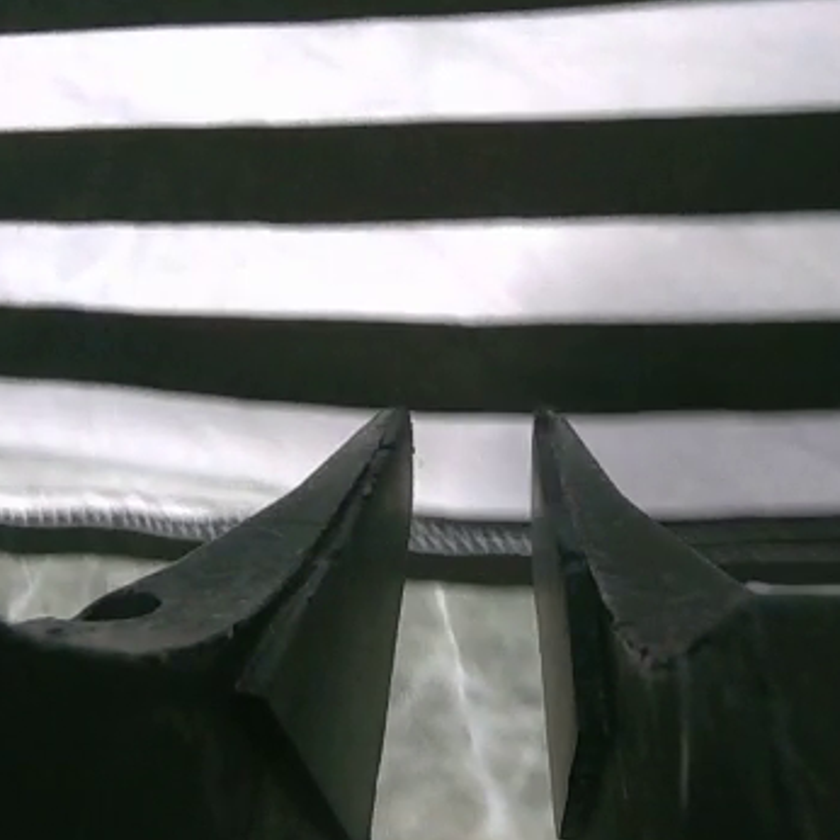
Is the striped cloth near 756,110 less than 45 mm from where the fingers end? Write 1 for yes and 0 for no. 0
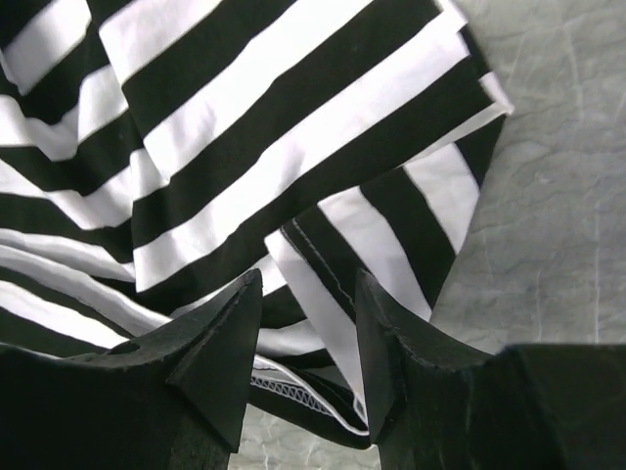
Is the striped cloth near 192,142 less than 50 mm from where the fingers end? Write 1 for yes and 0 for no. 0
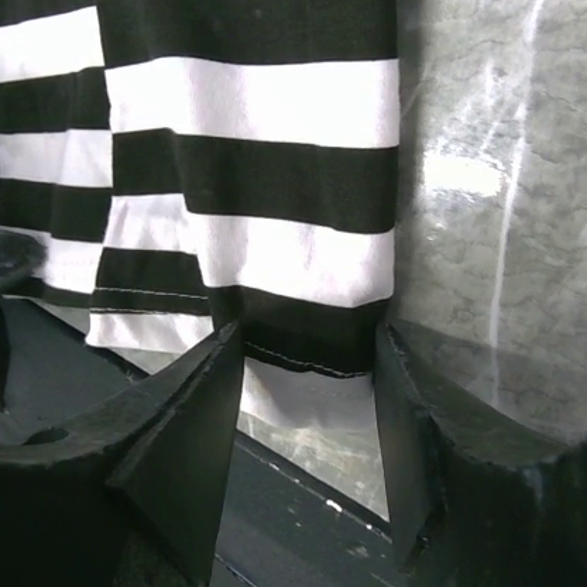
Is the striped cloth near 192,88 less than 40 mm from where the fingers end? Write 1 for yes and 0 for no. 0
